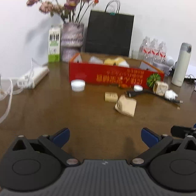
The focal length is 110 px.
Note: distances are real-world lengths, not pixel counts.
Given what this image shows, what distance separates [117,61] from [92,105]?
29.9 centimetres

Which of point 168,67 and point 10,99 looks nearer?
point 10,99

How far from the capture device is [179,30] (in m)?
0.579

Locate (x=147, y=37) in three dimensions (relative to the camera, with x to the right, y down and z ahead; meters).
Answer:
(0.327, -0.413, 0.632)

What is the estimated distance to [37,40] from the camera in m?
0.647

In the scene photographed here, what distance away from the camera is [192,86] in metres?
0.523

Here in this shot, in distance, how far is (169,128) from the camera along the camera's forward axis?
0.203 metres

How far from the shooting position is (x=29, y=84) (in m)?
0.296

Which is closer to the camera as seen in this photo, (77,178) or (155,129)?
(77,178)

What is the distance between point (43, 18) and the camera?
57.0cm

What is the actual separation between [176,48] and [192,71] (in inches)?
8.78

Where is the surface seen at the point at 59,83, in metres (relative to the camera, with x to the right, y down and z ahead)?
(-0.126, -0.048, 0.355)

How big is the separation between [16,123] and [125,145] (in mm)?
214

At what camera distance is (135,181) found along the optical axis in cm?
4.1

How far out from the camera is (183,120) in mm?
230

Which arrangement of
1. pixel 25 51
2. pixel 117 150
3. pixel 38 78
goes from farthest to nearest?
1. pixel 25 51
2. pixel 38 78
3. pixel 117 150

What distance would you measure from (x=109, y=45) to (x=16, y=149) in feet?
2.074
